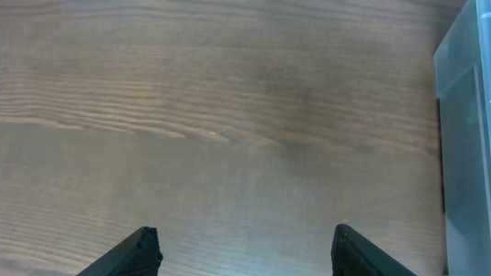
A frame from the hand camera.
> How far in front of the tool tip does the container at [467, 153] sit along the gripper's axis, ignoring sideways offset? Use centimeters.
16.8cm
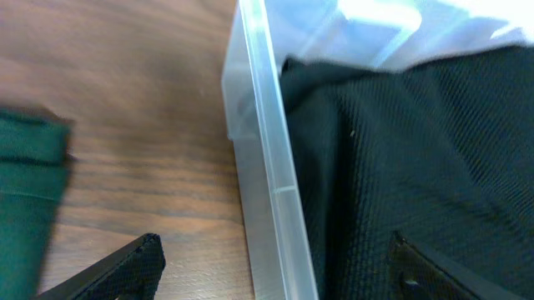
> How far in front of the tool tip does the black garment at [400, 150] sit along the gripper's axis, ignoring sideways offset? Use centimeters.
8.1cm
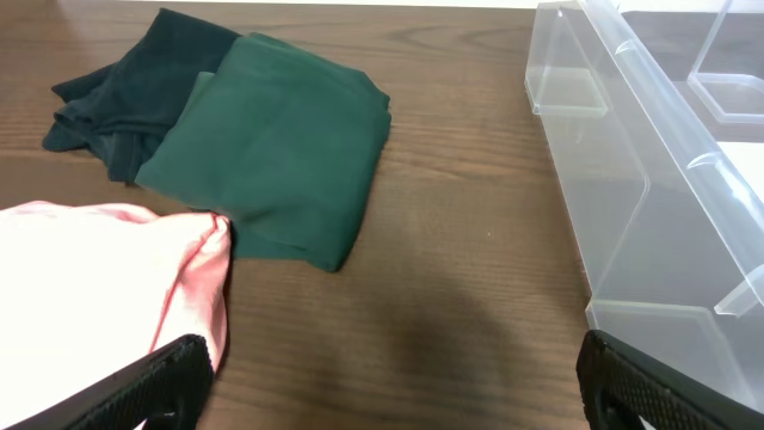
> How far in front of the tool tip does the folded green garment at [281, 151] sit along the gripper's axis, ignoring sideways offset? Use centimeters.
16.6cm
